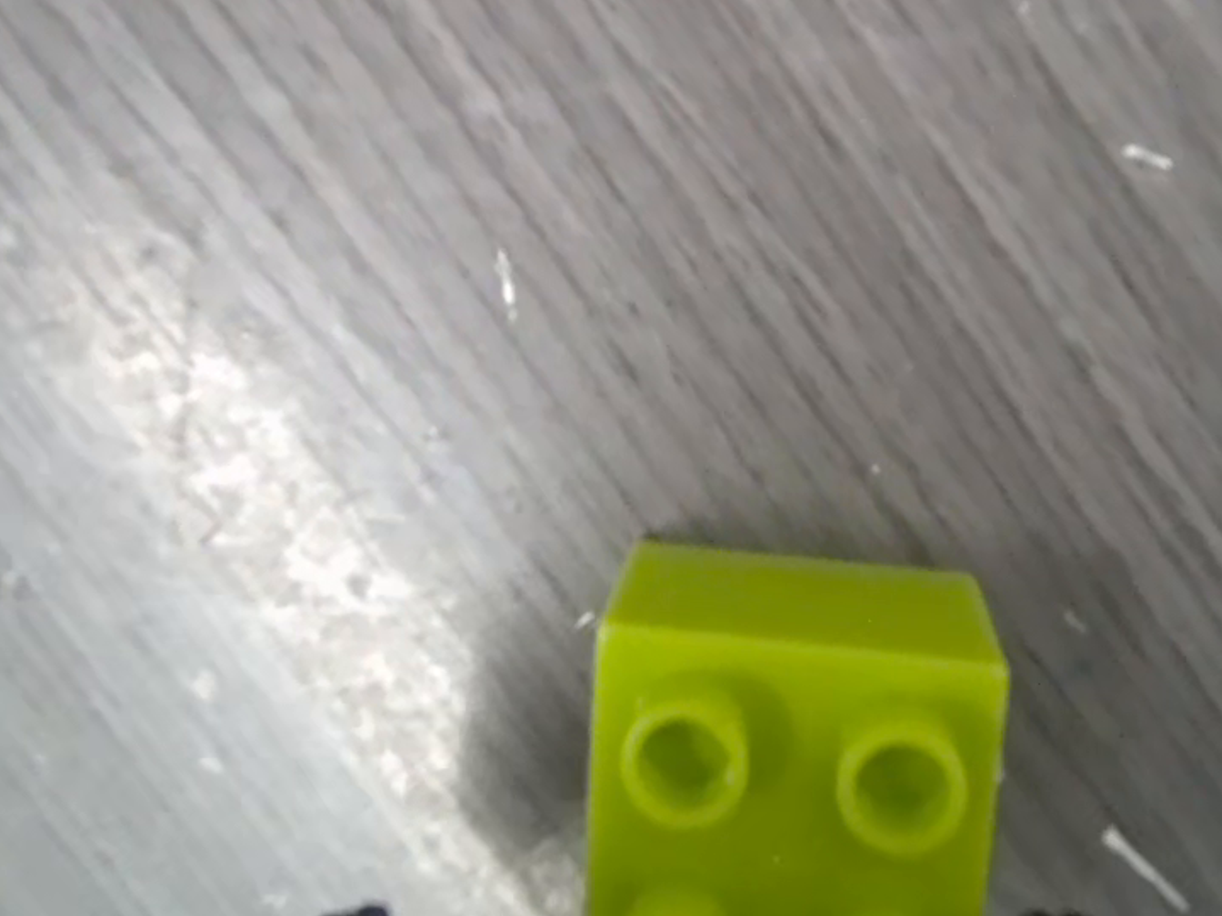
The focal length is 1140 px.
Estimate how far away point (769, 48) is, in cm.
9.9
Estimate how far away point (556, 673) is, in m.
0.11
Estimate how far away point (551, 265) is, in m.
0.10
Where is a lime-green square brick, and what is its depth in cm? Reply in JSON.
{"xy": [803, 695], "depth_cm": 8.9}
